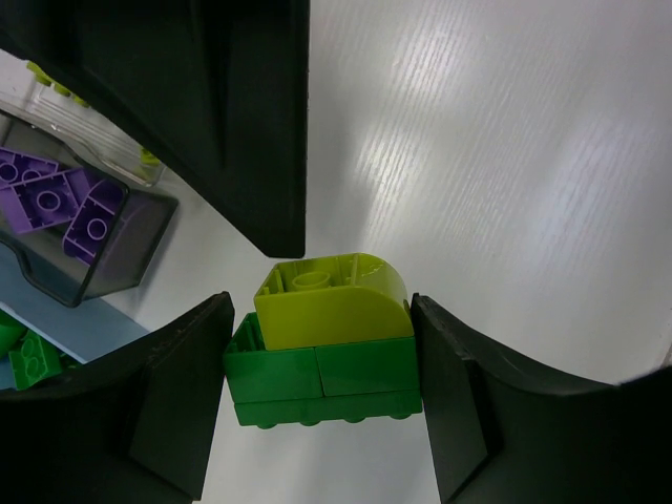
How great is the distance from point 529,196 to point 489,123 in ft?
0.175

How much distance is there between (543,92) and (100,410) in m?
0.283

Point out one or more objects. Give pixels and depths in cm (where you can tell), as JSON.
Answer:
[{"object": "white table", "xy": [504, 158], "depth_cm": 26.1}, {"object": "dark grey bin", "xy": [129, 253], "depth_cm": 26.4}, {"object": "clear bin", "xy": [85, 125]}, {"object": "green brick", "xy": [352, 370], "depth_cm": 12.6}, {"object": "yellow-green brick", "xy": [328, 302], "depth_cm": 12.0}, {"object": "blue bin", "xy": [79, 329], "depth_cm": 24.5}]

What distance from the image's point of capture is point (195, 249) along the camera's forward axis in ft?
0.949

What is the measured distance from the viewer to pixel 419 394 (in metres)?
0.128

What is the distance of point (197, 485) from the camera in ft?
0.362

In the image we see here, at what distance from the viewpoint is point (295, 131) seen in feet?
0.339

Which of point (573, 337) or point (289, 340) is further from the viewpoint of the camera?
point (573, 337)

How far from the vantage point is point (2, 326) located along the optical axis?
0.268 meters

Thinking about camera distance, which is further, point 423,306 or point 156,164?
point 156,164

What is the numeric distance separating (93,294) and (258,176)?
19.0cm

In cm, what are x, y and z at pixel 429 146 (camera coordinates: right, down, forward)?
(5.8, -6.9, 26.6)

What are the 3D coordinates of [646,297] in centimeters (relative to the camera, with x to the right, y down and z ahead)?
(19.1, 2.8, 25.4)

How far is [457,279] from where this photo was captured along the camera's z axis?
0.268 meters

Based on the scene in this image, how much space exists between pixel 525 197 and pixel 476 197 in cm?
3.1

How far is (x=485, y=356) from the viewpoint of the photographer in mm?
87

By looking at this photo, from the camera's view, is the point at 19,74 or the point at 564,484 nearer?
the point at 564,484

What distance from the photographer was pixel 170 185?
0.289 metres
